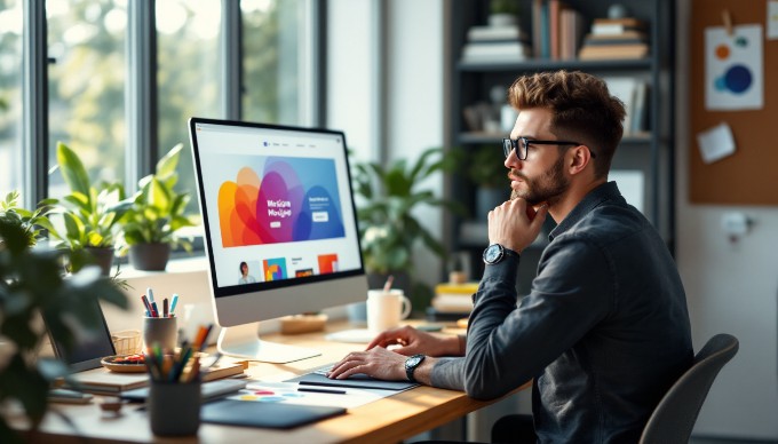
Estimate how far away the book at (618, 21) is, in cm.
414.1
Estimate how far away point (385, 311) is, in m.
2.879
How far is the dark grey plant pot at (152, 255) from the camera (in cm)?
272.1
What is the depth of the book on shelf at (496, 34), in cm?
431.2
